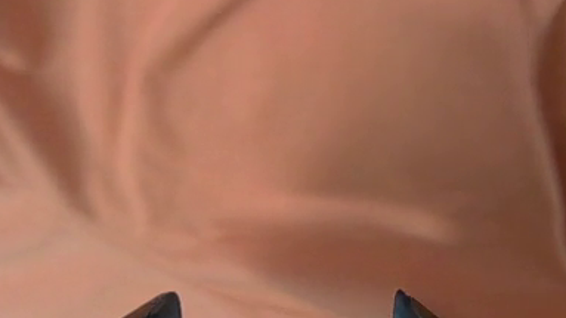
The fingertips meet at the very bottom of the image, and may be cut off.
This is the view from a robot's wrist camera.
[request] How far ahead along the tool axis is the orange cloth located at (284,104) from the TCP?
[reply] About 1.9 inches.
